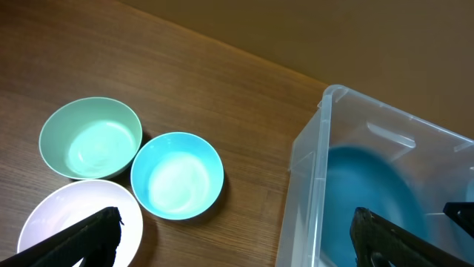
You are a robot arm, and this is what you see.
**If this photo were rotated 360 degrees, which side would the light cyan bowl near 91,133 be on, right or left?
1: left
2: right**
1: left

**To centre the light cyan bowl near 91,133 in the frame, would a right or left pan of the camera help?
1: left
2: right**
1: left

